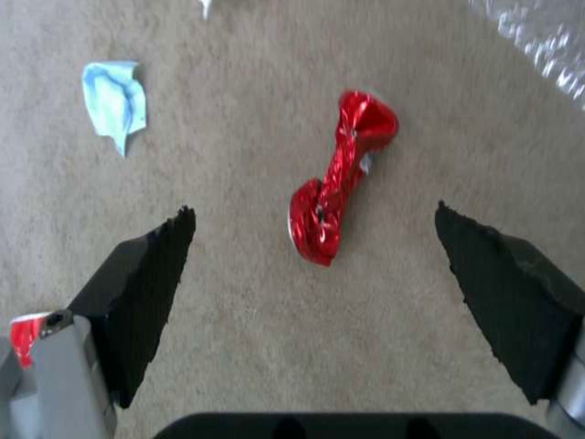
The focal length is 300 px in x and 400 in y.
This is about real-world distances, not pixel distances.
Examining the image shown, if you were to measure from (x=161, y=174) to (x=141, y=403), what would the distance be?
246 mm

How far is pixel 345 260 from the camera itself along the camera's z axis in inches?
11.48

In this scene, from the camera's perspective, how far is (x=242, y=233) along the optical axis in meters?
0.350

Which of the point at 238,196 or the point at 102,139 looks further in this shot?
the point at 102,139

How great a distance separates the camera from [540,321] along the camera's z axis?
7.4 cm

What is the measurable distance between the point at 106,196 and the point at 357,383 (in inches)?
16.79

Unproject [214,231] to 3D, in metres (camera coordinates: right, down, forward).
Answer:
(-0.099, 0.012, 0.369)

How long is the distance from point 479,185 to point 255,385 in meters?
0.270

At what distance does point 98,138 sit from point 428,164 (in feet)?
1.590

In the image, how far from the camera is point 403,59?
267 millimetres

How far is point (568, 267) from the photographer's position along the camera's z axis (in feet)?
0.703

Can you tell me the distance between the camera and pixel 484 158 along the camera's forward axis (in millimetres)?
239

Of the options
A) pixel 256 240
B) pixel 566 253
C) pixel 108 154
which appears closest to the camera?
pixel 566 253

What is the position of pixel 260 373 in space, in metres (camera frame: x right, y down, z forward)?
(-0.038, 0.130, 0.333)

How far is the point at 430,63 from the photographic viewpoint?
257 millimetres

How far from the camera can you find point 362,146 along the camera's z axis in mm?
242

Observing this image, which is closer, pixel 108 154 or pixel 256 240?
pixel 256 240

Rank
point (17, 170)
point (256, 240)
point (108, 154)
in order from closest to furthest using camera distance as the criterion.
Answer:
point (256, 240) < point (108, 154) < point (17, 170)

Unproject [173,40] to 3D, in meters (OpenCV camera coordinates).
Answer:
(-0.163, -0.181, 0.401)

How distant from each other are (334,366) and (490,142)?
20.2cm

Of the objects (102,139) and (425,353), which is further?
(102,139)

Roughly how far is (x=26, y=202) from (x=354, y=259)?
25.32 inches

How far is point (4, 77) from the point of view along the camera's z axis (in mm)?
609
